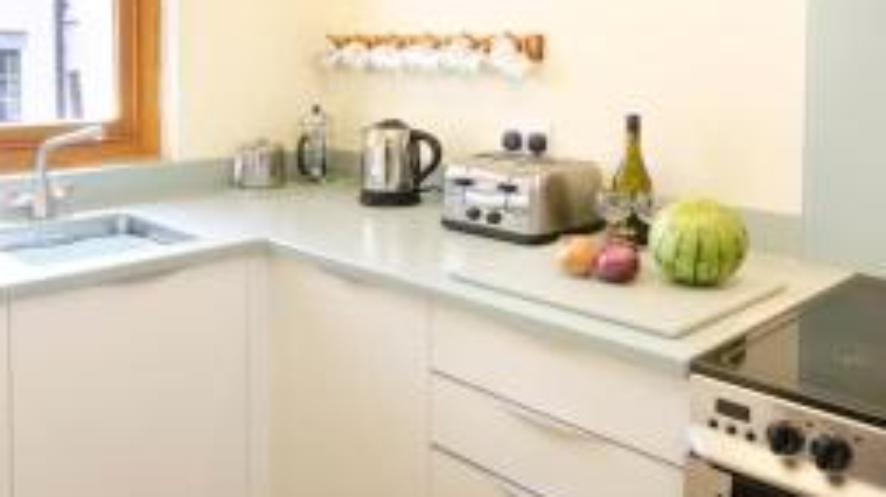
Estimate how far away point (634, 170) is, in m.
2.07
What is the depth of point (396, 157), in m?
2.56
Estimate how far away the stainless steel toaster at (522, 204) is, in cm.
215.9
